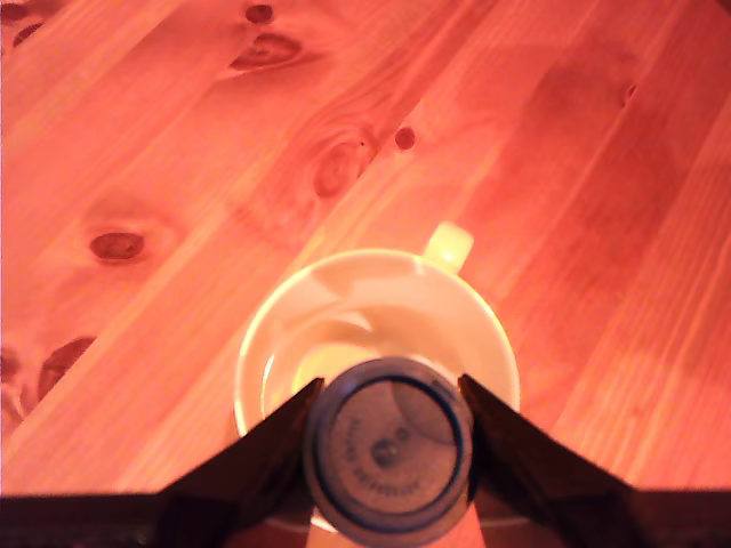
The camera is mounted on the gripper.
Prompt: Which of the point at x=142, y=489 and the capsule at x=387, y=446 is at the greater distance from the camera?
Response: the point at x=142, y=489

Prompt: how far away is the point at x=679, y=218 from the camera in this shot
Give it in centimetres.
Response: 27 centimeters

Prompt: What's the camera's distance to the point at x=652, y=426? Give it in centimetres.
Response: 23 centimeters

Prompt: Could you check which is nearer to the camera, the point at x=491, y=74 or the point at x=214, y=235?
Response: the point at x=214, y=235

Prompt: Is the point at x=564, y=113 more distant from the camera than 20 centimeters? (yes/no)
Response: yes

